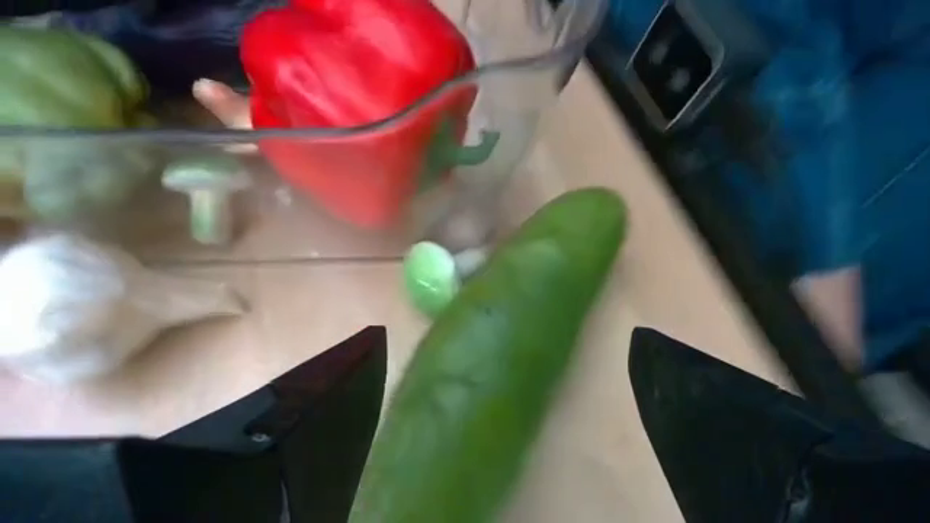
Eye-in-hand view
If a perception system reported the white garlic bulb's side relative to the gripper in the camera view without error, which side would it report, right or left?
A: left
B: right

A

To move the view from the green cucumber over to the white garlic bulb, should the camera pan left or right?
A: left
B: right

A

